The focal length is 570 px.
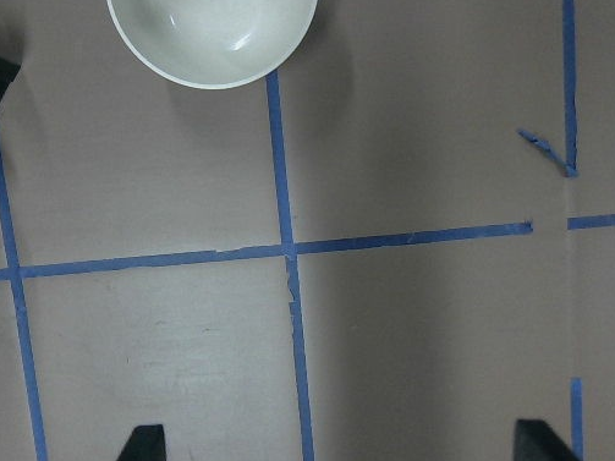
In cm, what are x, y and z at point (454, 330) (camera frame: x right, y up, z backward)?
(12.8, -8.8, -49.9)

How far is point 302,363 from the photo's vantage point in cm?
50.2

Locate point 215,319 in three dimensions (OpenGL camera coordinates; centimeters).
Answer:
(-8.1, -7.9, -49.6)

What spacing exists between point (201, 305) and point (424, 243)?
0.660 ft

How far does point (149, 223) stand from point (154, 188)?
0.098ft

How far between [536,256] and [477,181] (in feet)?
0.27

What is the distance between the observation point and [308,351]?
0.50 m

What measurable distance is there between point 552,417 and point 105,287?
41.2 centimetres

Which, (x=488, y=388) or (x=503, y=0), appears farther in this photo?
(x=488, y=388)

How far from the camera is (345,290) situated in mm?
494

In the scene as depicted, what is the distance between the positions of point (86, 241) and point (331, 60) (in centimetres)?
26.0

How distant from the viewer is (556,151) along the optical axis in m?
0.48

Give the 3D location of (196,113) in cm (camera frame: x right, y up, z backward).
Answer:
(-9.4, 9.9, -47.4)

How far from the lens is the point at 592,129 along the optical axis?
479mm

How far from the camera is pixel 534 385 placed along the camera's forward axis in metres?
0.51

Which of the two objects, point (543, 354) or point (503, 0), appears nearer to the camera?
point (503, 0)

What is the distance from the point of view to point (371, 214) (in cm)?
48.6

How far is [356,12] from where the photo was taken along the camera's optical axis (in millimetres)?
465

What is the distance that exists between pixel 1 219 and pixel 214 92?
0.21 m

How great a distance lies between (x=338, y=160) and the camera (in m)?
0.48

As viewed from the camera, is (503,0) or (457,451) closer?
(503,0)
